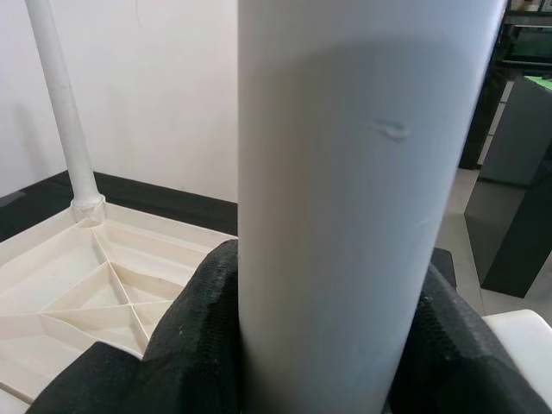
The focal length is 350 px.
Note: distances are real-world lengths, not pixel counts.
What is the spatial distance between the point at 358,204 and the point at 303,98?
17 millimetres

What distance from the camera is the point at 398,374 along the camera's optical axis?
6.5 cm

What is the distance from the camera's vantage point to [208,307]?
6.3cm

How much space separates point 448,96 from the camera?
0.047m

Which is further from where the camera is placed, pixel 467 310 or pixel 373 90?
pixel 467 310

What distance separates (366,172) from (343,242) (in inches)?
0.42

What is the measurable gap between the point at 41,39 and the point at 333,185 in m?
0.458

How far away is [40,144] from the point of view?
2.142ft

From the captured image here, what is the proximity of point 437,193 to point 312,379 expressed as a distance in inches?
1.43

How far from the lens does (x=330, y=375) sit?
57 mm

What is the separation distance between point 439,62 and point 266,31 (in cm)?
2.3

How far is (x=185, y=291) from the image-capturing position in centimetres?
7.0

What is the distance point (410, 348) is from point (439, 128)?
0.126 ft

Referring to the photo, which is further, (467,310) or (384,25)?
(467,310)

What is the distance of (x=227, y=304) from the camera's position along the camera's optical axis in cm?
6.5

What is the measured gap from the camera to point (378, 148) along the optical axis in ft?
0.157

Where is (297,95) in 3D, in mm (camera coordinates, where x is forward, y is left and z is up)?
(47, -3, 15)

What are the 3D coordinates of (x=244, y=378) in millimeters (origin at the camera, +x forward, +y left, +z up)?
(66, 6, -32)

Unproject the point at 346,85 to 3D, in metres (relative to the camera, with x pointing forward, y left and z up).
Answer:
(0.045, -0.009, 0.015)

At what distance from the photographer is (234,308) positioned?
6.6 centimetres
